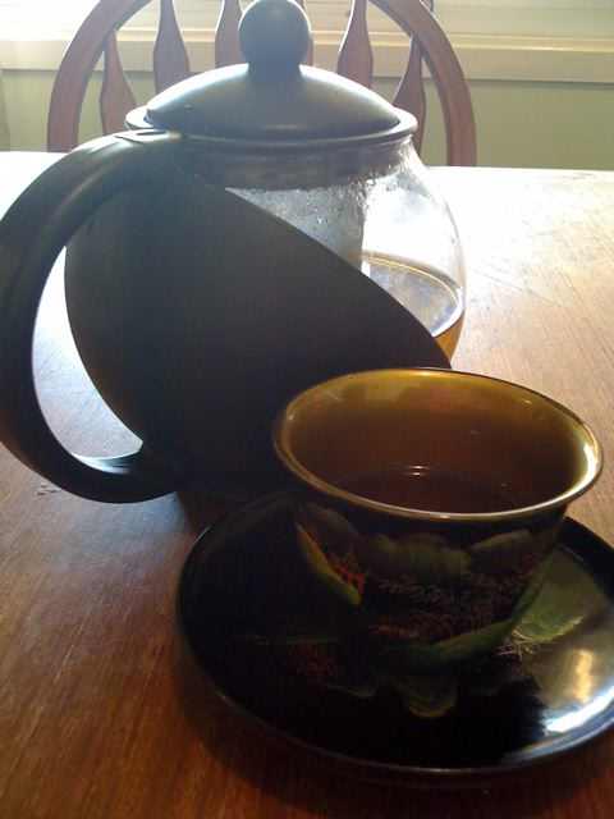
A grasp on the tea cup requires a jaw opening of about nine centimetres.
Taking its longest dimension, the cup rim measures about nine centimetres.
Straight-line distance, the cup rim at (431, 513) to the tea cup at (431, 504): five centimetres.
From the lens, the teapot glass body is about fifty-four centimetres away.
